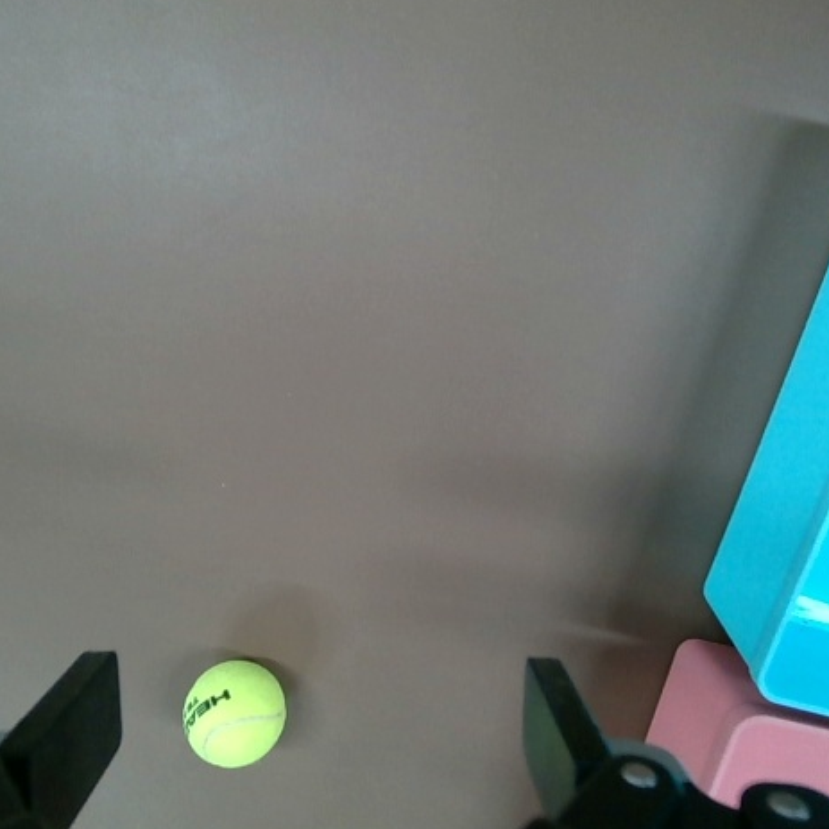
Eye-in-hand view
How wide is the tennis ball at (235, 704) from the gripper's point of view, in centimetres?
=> roughly 6.2 cm
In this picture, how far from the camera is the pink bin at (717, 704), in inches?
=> 15.5 in from the camera.
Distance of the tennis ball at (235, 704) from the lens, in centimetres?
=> 42.4 cm from the camera.
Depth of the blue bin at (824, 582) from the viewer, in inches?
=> Close to 17.8 in.
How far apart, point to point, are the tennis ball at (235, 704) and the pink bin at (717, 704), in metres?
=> It comes to 0.283 m.
